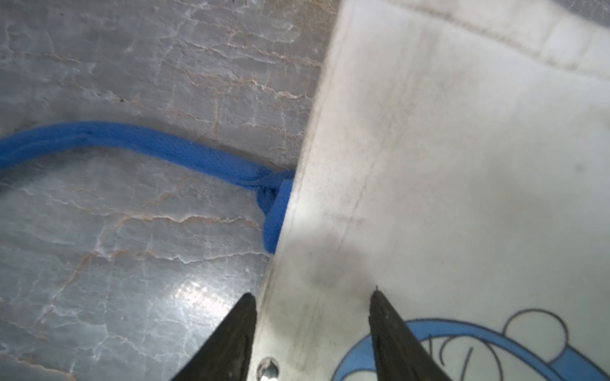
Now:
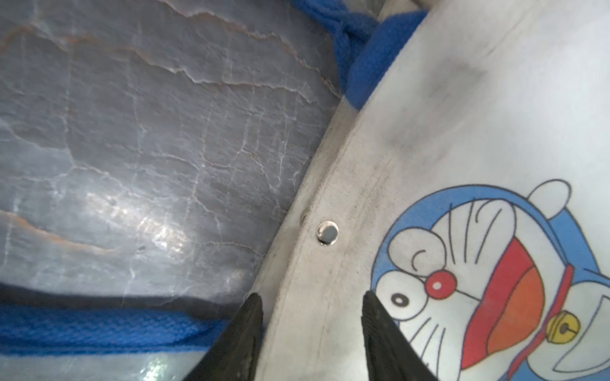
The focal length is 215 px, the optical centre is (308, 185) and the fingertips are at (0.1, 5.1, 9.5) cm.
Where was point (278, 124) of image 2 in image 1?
[248, 282]
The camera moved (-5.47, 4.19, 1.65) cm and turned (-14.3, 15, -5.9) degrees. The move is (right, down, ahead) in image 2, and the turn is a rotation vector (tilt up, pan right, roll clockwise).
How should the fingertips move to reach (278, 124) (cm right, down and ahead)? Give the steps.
Match in image 1: (248, 282)
Lens distortion: small
Corrected for the turn = (248, 282) rotated by (14.3, -15, 5.9) degrees = (181, 220)
Parallax in x = 181 - 278 = -97 px
Pixels from centre = 181 - 308 = -127 px
Depth = (focal length · move right - pixels from centre · move ahead) / parallax = (215 · (-5.47) - (-127) · 1.65) / (-97) = (-1176.05 - (-209.55)) / (-97) = -966.5 / (-97) = 10.0 cm
Right of the camera ≈ -1.4 cm
Down from the camera ≈ -2.6 cm
Offset = (right, down, depth) - fingertips = (-1.4, -2.6, 10.0) - (0.1, 5.1, 9.5) = (-1.5, -7.7, 0.5) cm
Would closing now pinch that exact spot? no
